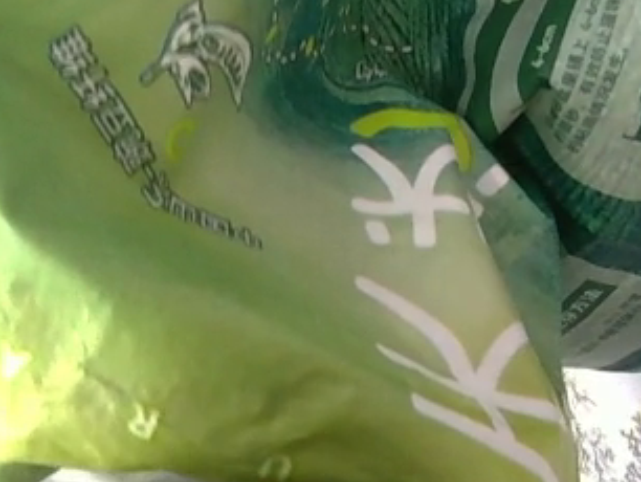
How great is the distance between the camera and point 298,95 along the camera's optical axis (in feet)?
0.37

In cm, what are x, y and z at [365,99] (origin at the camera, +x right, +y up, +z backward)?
(0.6, 2.0, -12.1)

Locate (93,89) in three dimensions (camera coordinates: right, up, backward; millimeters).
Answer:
(-25, 17, -93)

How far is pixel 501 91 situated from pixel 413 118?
0.03 metres

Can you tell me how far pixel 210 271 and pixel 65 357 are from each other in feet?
0.06

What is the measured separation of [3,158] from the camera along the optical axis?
8.6 centimetres

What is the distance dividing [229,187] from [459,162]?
0.125 ft

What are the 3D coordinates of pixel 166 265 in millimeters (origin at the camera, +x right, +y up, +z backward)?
(-16, -3, -86)

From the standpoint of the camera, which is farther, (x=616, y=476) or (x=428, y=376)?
(x=616, y=476)

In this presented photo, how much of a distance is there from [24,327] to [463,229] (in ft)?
0.18

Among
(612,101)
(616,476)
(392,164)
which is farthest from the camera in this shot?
(616,476)

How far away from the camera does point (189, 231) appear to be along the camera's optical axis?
3.53 inches

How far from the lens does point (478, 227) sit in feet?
0.36

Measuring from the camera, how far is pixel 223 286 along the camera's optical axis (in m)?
0.09

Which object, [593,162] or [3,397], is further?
[593,162]

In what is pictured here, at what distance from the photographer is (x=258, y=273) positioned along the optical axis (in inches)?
3.54

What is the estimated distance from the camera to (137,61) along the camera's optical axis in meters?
0.10

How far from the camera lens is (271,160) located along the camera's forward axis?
4.08 inches

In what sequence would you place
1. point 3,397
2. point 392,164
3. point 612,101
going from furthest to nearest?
1. point 612,101
2. point 392,164
3. point 3,397

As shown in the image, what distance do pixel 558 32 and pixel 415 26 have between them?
23 millimetres

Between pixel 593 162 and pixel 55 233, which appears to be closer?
pixel 55 233

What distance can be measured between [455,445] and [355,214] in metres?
0.03

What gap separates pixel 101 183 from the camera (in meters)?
0.09
